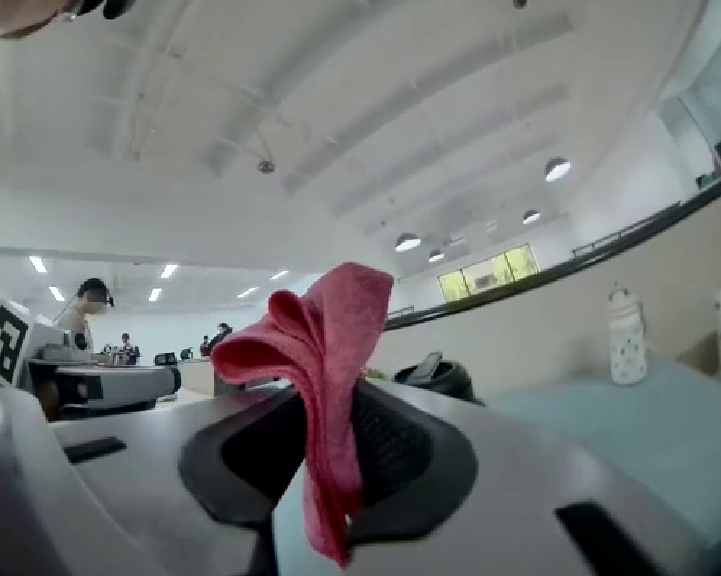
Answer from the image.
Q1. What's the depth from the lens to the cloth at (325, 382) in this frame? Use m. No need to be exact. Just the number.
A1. 0.10

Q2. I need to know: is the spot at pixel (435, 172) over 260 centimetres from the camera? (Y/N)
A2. Y

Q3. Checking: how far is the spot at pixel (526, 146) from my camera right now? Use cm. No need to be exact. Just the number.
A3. 358

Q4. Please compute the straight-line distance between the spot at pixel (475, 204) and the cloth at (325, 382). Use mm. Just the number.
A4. 6542

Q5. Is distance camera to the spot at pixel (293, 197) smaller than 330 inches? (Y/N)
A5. Y

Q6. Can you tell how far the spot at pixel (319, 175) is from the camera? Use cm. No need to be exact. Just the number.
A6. 356

